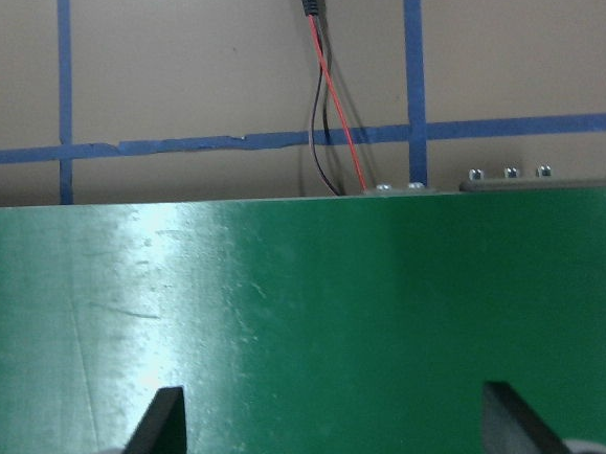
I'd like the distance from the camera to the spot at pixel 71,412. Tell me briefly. Roughly 0.260 m.
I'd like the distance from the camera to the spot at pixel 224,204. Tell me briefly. Roughly 0.239 m.
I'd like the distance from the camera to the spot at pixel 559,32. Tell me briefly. Roughly 0.267 m.
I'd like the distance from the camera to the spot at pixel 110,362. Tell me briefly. Roughly 0.256 m.
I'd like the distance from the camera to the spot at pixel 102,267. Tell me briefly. Roughly 0.256 m.
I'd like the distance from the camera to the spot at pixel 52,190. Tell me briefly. Roughly 0.340 m.
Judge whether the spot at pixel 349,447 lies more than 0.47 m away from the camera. no
